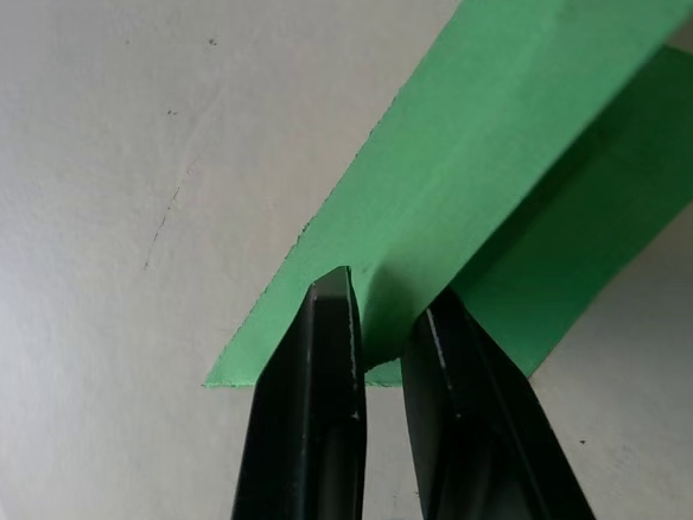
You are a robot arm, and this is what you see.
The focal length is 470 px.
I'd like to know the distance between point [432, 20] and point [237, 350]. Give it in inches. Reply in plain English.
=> Around 4.5 inches.
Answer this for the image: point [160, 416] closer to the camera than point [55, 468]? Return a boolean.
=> true
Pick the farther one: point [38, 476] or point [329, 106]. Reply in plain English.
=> point [38, 476]
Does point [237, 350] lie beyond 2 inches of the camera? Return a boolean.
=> true
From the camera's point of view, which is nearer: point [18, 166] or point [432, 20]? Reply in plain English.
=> Point [432, 20], by the look of it.
